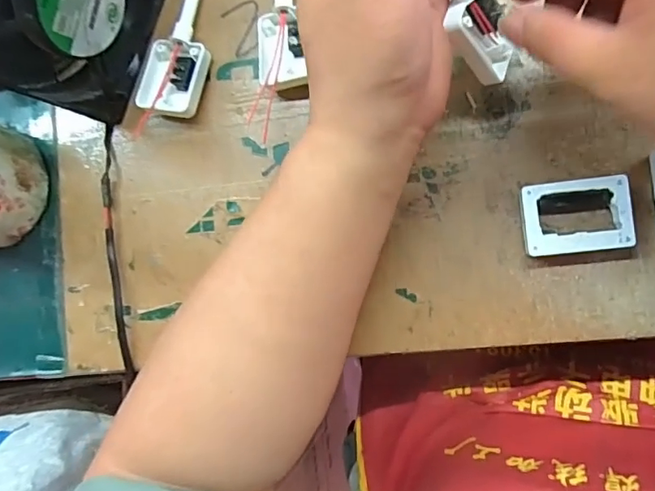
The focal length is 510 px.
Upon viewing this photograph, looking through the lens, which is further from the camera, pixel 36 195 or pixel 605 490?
pixel 36 195

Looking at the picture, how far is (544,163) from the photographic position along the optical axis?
28.6cm

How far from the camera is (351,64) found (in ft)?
0.665

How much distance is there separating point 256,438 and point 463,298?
0.450ft

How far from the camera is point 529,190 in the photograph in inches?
10.75

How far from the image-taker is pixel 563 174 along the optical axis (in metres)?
0.283

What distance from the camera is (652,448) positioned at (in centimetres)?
29.8

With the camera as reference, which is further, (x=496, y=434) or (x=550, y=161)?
(x=496, y=434)

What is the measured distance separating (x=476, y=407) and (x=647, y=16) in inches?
11.44

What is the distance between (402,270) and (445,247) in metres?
0.029

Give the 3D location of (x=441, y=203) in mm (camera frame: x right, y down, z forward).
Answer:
(71, -26, 301)

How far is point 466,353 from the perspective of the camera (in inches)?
15.90

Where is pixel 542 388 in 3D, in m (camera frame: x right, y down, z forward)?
(0.159, 0.105, 0.360)

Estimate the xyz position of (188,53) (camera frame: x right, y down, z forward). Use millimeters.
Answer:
(-86, -122, 332)

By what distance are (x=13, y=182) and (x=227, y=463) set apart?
0.227 meters

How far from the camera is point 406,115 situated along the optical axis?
220 mm

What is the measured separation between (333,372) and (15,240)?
0.245m

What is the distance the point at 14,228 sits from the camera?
363 millimetres

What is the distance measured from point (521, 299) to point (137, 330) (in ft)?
0.807

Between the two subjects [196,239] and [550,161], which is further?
[196,239]

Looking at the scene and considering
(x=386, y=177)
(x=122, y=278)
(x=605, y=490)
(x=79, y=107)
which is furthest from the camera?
(x=122, y=278)

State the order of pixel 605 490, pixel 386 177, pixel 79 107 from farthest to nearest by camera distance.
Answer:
pixel 79 107 > pixel 605 490 > pixel 386 177

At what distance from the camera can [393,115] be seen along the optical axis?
217 mm
